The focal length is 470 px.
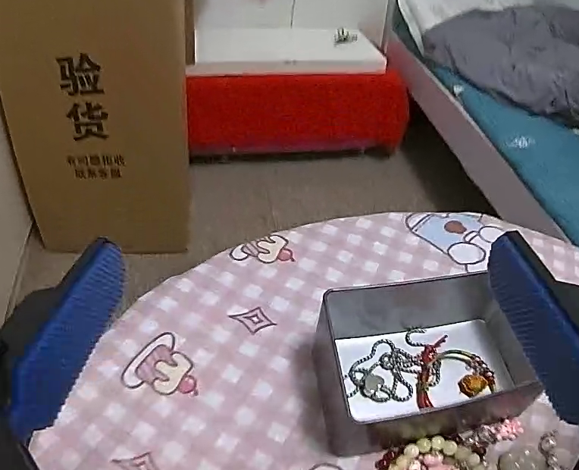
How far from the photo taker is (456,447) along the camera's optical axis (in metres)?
0.272

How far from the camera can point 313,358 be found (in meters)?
0.335

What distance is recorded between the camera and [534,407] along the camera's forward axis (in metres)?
0.302

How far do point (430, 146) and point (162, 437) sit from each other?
67.64 inches

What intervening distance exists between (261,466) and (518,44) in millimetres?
1488

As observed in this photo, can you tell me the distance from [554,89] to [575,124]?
4.93 inches

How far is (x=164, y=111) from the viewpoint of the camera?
102.9 centimetres

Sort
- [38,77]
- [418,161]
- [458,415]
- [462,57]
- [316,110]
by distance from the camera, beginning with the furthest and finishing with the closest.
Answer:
[418,161]
[316,110]
[462,57]
[38,77]
[458,415]

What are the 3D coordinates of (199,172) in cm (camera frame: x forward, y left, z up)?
(158.3, 30.8, 20.9)

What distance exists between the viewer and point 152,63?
0.932 meters

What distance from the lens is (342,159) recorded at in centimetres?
170.0

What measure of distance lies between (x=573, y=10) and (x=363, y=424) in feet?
5.884

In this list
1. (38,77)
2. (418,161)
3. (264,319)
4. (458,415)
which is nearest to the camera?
(458,415)

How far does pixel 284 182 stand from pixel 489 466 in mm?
1364

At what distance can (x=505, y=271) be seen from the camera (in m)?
0.109

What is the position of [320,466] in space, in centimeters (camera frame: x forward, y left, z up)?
(27.7, -1.8, -15.3)

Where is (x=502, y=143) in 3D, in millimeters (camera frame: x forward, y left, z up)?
(1089, -540, 210)

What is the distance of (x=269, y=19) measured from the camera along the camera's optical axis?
158.7 centimetres

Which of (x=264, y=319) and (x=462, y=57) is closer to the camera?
(x=264, y=319)

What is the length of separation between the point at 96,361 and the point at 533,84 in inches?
51.34

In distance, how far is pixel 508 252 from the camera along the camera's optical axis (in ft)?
0.350

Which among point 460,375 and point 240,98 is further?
point 240,98

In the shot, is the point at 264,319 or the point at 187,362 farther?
the point at 264,319
